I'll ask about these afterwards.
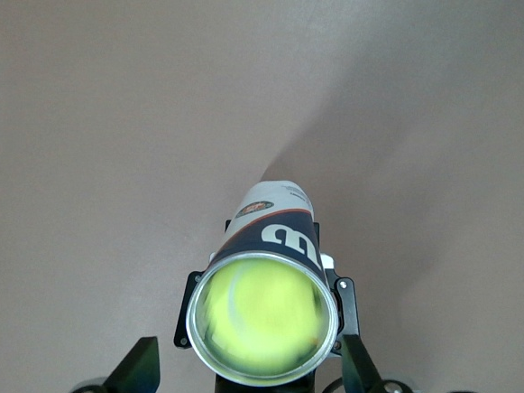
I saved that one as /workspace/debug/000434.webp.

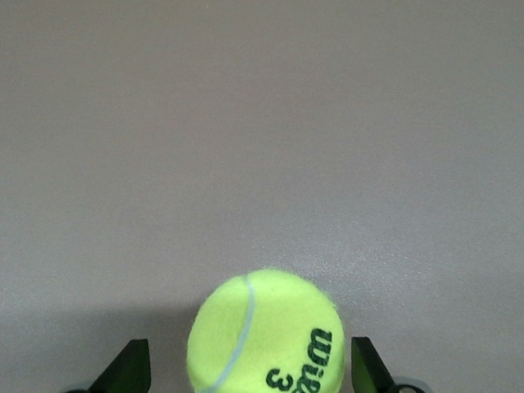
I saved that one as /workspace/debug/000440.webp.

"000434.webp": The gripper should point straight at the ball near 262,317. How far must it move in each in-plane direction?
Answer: 0.005 metres right and 0.011 metres up
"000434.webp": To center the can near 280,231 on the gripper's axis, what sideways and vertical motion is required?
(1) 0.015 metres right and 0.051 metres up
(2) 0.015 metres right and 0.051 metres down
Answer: (1) 0.015 metres right and 0.051 metres up
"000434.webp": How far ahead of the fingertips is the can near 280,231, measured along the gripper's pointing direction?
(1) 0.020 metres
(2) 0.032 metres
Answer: (1) 0.020 metres
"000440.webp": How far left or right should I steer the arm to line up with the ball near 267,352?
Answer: 0.008 metres right
